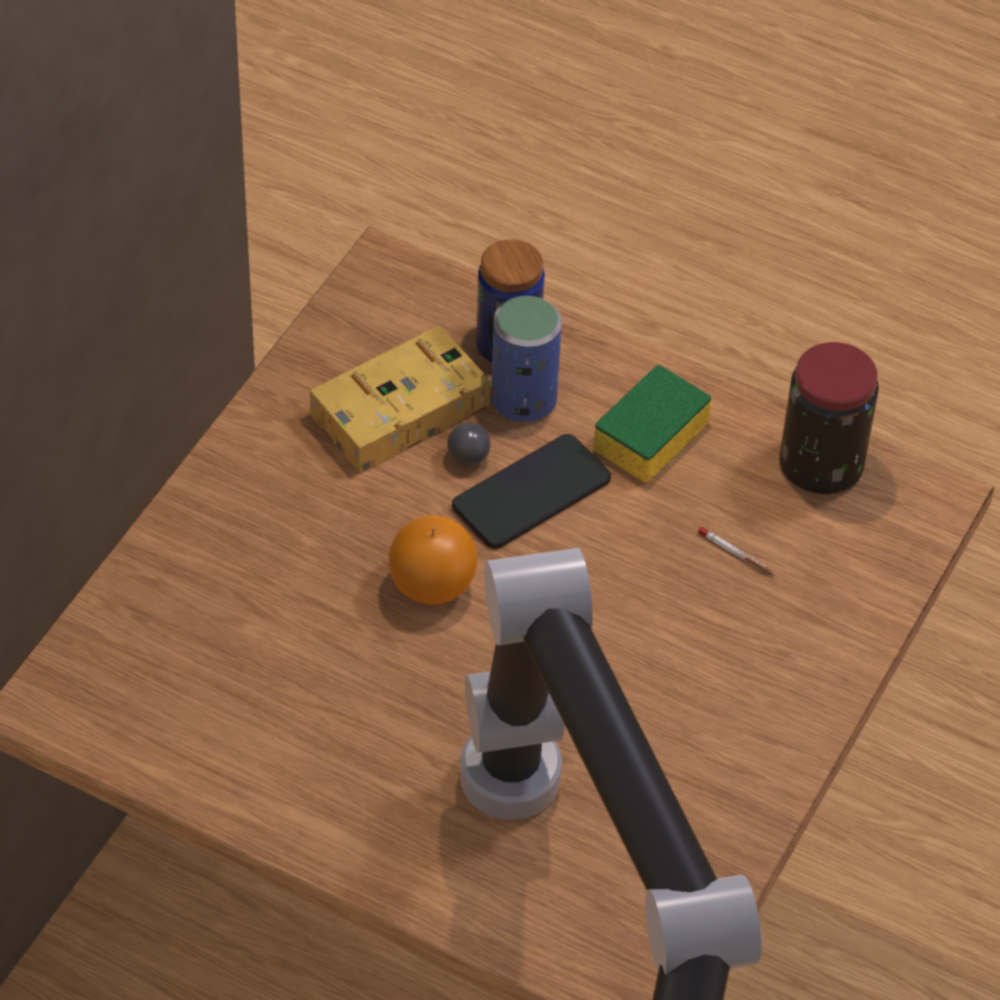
depth gap the surface at <995, 913> vs the phone at <531, 491>: 68 cm
direct distance the box at <399, 398>–the sponge at <652, 423>: 25 cm
d(the phone at <531, 491>, the surface at <995, 913>): 101 cm
the sponge at <652, 423> z distance from camera: 300 cm
the surface at <693, 923> or the surface at <597, 804> in front: The surface at <693, 923>
the surface at <685, 812> depth from viewpoint: 277 cm
